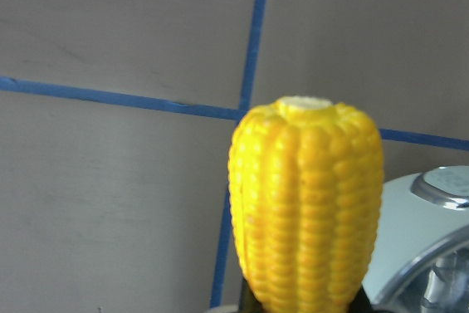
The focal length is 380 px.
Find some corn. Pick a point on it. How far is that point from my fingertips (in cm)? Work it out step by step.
Where the fingertips would meet: pixel (297, 288), depth ~ 16.0 cm
Corn: pixel (307, 159), depth ~ 10.4 cm
Forward = object depth - fingertip depth = 10.4 - 16.0 = -5.6 cm
Right of the fingertips ~ -0.1 cm
Down from the fingertips ~ -5.5 cm
Straight-line distance = sqrt(forward**2 + right**2 + down**2) = sqrt((-5.6)**2 + (-0.1)**2 + (-5.5)**2) = 7.8 cm
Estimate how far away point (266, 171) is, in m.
0.11
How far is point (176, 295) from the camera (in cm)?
35.6
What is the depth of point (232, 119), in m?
0.34
